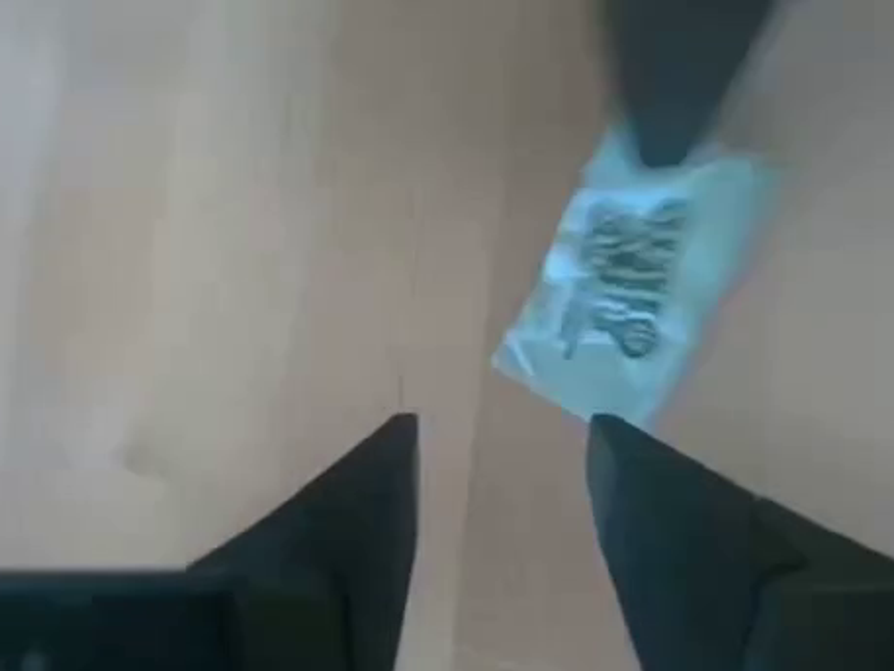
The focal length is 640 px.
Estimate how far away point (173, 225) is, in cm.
16.8
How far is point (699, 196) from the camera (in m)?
0.13
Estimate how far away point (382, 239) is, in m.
0.15
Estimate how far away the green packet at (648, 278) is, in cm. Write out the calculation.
Real span ~ 3.5 cm
Endpoints: (557, 233), (713, 310)
Span in the image = sqrt((713 - 557)**2 + (310 - 233)**2) = 174 px
Distance from the camera = focal length * real span / span in the image = 640 * 3.5 / 174 = 12.9 cm
